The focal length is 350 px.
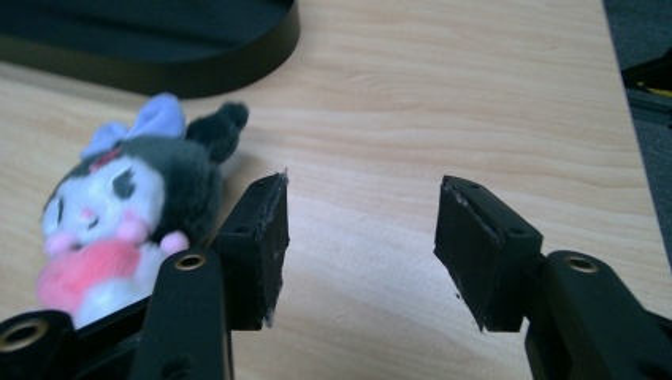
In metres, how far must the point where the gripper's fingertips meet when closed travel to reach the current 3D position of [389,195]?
0.07

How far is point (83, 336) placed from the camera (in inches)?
2.38

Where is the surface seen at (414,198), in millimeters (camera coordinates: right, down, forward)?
(42, 5, 182)

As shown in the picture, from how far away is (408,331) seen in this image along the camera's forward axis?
145 millimetres

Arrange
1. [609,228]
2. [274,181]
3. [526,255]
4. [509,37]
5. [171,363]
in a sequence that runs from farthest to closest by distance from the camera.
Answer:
1. [509,37]
2. [609,228]
3. [274,181]
4. [526,255]
5. [171,363]

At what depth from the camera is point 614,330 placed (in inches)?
2.06

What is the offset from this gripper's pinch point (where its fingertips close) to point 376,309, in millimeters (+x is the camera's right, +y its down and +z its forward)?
(9, 46, 38)

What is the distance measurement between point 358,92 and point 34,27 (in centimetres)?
26.6

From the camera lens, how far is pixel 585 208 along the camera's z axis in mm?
178

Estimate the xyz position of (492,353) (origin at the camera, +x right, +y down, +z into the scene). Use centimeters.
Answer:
(6.4, 6.7, 14.0)

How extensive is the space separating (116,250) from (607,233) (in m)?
0.22

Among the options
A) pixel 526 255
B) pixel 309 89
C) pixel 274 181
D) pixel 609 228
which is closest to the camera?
pixel 526 255

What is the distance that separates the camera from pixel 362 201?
0.593 feet

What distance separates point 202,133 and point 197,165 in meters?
0.02

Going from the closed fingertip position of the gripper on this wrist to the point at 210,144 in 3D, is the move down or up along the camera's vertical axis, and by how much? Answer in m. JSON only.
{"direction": "up", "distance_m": 0.027}

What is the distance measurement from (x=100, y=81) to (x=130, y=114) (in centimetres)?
3.7

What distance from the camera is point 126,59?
0.20 m

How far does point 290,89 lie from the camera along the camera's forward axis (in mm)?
231

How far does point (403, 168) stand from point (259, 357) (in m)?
0.12

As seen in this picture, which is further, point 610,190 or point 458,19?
point 458,19

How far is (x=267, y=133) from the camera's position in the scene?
209mm

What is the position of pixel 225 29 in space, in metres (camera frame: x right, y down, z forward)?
(-0.085, -0.124, 0.266)

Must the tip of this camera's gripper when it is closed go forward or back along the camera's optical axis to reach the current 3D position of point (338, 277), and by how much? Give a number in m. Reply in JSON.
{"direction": "forward", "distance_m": 0.046}

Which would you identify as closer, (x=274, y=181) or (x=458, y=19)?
(x=274, y=181)

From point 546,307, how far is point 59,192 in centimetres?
17.0

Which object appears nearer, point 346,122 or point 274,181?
point 274,181

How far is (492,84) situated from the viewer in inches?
9.12
